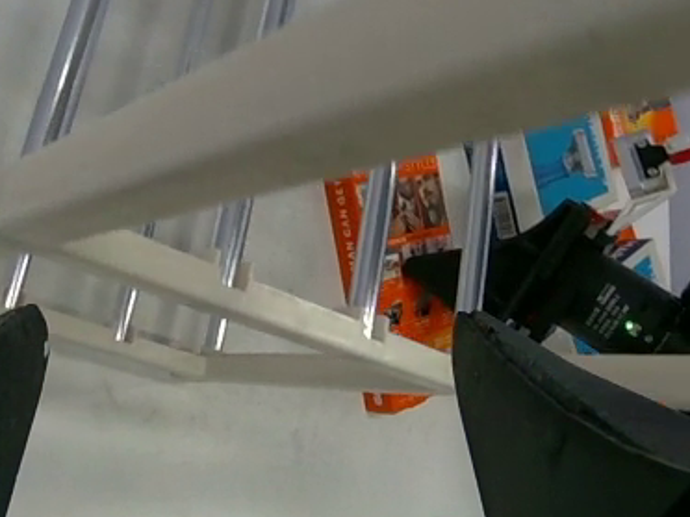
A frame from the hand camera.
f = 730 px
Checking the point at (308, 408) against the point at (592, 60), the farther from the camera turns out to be the point at (308, 408).
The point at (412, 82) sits 74 millimeters from the camera.
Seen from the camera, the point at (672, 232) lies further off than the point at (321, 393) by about 495 millimeters.
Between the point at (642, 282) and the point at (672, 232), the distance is 559 millimeters.
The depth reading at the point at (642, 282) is 471 millimeters.
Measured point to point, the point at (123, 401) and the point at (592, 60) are 355 millimeters apart.
